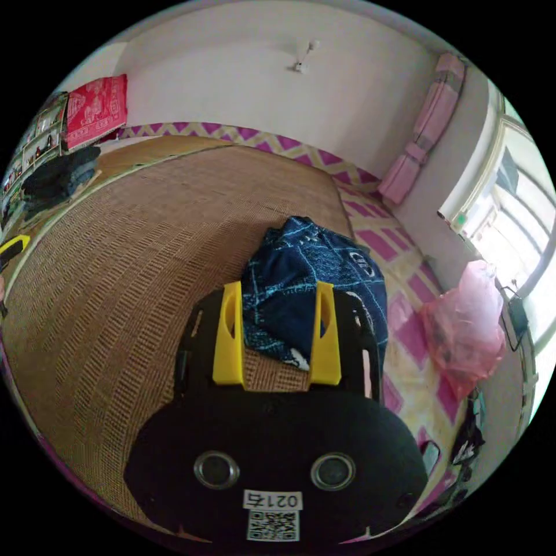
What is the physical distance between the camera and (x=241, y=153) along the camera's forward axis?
2.975ft

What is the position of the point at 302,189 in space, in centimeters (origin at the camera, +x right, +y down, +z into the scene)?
(10.5, -42.9, 69.3)

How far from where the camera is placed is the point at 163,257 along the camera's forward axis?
244mm

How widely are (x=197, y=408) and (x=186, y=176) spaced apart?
0.71 m

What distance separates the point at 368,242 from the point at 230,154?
3.083 feet

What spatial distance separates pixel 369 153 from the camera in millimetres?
1062

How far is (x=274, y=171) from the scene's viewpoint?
0.78 metres

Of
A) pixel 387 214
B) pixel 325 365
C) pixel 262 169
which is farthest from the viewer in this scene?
pixel 387 214

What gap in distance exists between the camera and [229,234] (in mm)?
342

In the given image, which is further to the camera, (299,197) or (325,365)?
(299,197)

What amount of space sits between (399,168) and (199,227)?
1.45 metres

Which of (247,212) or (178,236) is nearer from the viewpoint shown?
(178,236)

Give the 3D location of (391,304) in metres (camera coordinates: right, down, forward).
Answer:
(0.300, 0.061, 0.378)

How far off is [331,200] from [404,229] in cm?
68.9

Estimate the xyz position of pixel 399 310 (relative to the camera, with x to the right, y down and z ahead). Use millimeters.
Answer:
(328, 78, 374)

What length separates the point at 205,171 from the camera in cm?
55.0

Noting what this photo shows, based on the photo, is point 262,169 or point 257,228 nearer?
point 257,228

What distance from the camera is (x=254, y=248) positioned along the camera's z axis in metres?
0.33

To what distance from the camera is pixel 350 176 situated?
125.3 cm

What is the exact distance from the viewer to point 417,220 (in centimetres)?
82.8

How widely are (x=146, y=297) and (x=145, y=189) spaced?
0.44 meters

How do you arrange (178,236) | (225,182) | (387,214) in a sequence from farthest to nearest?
(387,214) > (225,182) > (178,236)

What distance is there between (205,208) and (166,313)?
308 mm
